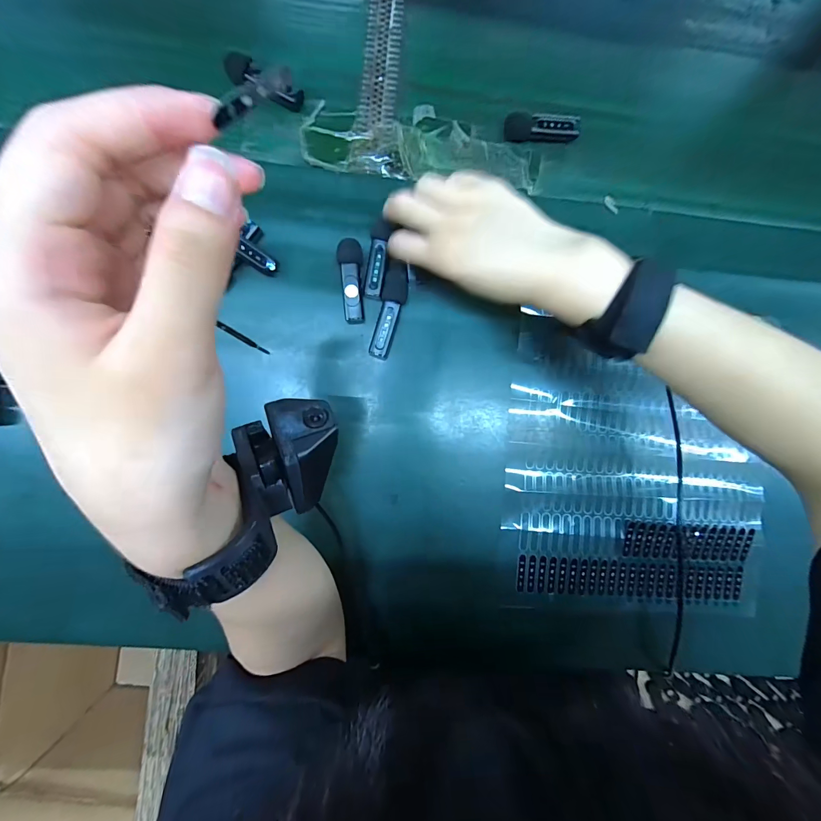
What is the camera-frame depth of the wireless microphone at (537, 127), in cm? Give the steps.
Edge pixels: (503, 127), (580, 128)
True size parallel to the image plane ~ 6.6 cm
Apparent size = sqrt((580 - 503)**2 + (128 - 127)**2) = 77 px
Focal length ~ 370 px
Depth = focal length * true size / apparent size = 370 * 6.6 / 77 = 31.7 cm
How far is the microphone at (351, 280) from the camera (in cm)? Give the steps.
Edge pixels: (346, 237), (358, 324)
True size parallel to the image plane ~ 7.1 cm
Apparent size = sqrt((358 - 346)**2 + (324 - 237)**2) = 88 px
Depth = focal length * true size / apparent size = 370 * 7.1 / 88 = 29.9 cm
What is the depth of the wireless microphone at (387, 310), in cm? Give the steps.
Edge pixels: (401, 263), (379, 359)
True size parallel to the image plane ~ 8.1 cm
Apparent size = sqrt((401 - 379)**2 + (359 - 263)**2) = 98 px
Depth = focal length * true size / apparent size = 370 * 8.1 / 98 = 30.6 cm
